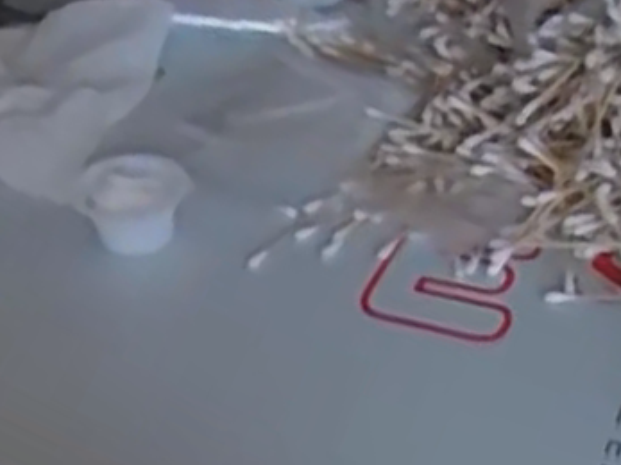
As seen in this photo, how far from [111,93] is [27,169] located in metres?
0.08

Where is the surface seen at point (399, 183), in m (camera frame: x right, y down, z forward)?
(0.045, -0.025, 0.623)

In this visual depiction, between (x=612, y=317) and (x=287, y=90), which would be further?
(x=287, y=90)

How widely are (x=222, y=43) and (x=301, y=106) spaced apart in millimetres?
117

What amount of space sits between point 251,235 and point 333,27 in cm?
20.7

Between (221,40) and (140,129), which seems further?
(221,40)

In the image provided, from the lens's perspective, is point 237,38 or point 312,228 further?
point 237,38

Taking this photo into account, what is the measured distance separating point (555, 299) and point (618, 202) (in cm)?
6.0

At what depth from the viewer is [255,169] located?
0.64 metres

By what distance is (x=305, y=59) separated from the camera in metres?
0.74

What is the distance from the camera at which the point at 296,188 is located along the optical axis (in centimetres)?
62.6

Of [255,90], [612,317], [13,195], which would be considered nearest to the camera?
[612,317]

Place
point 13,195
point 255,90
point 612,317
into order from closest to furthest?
point 612,317 → point 13,195 → point 255,90

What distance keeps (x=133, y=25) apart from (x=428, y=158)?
22.4 centimetres

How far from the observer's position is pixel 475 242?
580mm

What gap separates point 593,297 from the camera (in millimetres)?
548

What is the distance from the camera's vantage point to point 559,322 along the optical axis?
55.2cm

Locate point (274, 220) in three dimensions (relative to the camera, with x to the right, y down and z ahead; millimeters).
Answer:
(-17, -5, 612)

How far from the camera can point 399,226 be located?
589mm

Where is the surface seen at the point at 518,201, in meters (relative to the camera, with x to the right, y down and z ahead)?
(0.103, -0.016, 0.607)

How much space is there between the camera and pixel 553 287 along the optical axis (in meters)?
0.56

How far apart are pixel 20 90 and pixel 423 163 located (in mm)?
219

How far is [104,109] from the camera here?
0.70m
